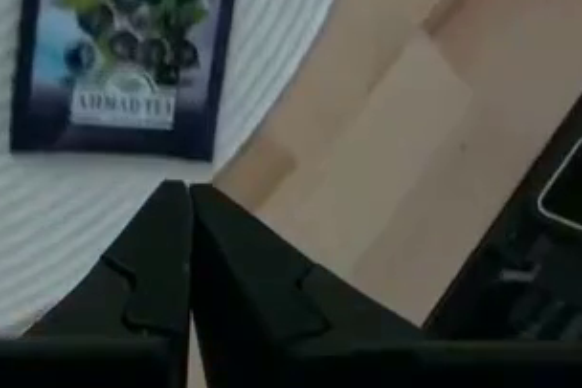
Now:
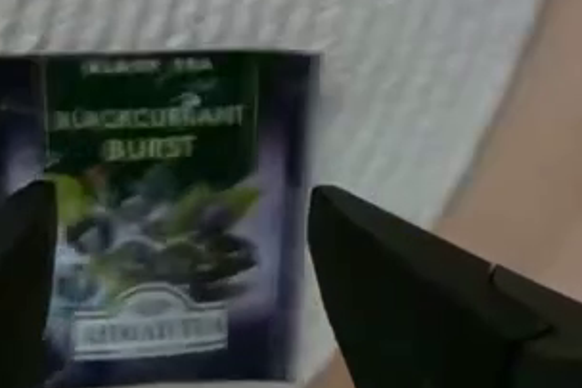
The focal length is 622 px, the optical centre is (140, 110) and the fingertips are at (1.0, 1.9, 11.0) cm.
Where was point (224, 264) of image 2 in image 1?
[179, 60]
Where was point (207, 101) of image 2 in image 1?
out of view
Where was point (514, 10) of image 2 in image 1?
out of view
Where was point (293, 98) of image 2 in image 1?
out of view
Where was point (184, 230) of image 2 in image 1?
[157, 28]
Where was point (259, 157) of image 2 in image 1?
out of view
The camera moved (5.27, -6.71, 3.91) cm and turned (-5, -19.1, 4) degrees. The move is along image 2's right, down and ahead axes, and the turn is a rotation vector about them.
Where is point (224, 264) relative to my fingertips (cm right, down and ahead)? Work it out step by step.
Same point in image 1: (179, 60)
Lens distortion: small
Without the rotation = (179, 60) rotated by (5, 19.1, -4) degrees = (396, -13)
Parallax in y = -13 - 264 = -277 px
Pixels from centre = -13 - 110 = -123 px
Depth = (focal length * move down - pixels from centre * move ahead) / parallax = (622 * (-6.71) - (-123) * 3.91) / (-277) = (-4173.62 - (-480.93)) / (-277) = -3692.69 / (-277) = 13.3 cm
Right of the camera = (x - centre x) * depth / focal length = (224 - 140) * 13.3 / 622 = 1.8 cm
Down from the camera = (y - centre y) * depth / focal length = (264 - 110) * 13.3 / 622 = 3.3 cm
From the fingertips = (right, down, depth) - fingertips = (1.8, 3.3, 13.3) - (1.0, 1.9, 11.0) = (0.8, 1.4, 2.3) cm
Between the fingers? no
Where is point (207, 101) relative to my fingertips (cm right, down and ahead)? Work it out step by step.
Same point in image 1: out of view, so can't triangulate
Depth by eye ≈ 12.3 cm
Right of the camera = (x - centre x) * depth / focal length = (207 - 140) * 12.3 / 622 = 1.3 cm
Down from the camera = (y - centre y) * depth / focal length = (101 - 110) * 12.3 / 622 = -0.2 cm
From the fingertips = (right, down, depth) - fingertips = (1.3, -0.2, 12.3) - (1.0, 1.9, 11.0) = (0.3, -2.1, 1.3) cm
Between the fingers? no
